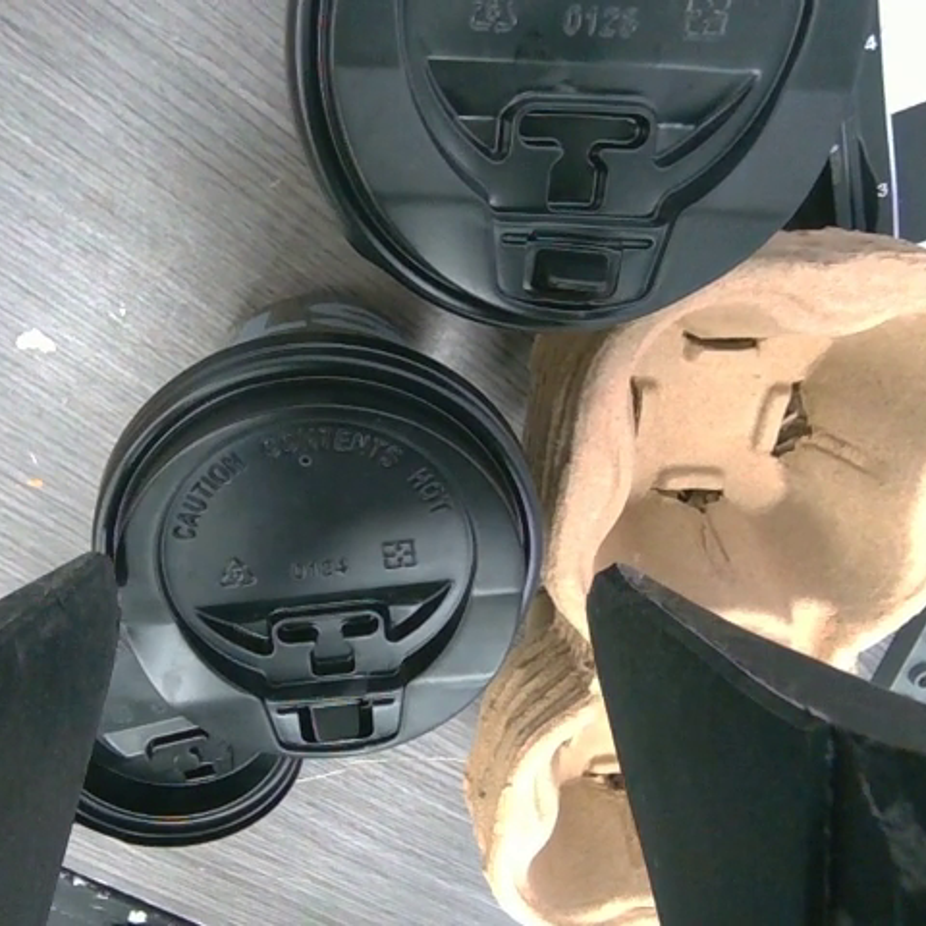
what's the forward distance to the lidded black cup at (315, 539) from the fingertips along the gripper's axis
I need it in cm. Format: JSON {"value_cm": 0.8}
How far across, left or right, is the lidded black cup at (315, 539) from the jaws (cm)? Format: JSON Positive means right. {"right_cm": -0.7}
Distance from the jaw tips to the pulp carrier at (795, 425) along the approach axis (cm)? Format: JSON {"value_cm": 7.1}
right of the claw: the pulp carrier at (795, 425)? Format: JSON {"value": true}
